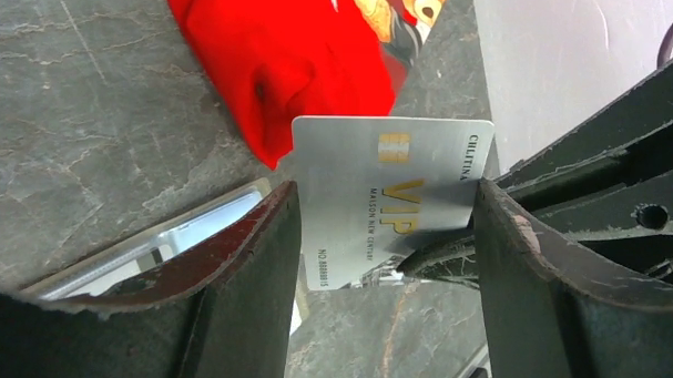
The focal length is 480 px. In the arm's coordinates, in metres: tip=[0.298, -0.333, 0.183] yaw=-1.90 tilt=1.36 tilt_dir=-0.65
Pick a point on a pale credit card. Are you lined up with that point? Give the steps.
Pale credit card: pixel (388, 170)
Spot straight below the gripper: (388, 193)
Offset right in the image ≈ -0.012 m
Offset up in the image ≈ 0.003 m
Image right, in the arm's axes = (cos(yaw), sin(yaw)) = (cos(-1.90), sin(-1.90)) = (-0.323, -0.946)
Image up, in the arm's axes = (-sin(yaw), cos(yaw)) = (0.946, -0.323)
Move = offset right × image right + offset up × image up = -0.012 × (-0.323, -0.946) + 0.003 × (0.946, -0.323) = (0.007, 0.010) m
Target = tip + move = (0.298, -0.333) + (0.007, 0.010) = (0.305, -0.323) m
Distance to move = √(0.007² + 0.010²) = 0.012 m
Lined up (within 0.02 m)? 0.012 < 0.02, so yes
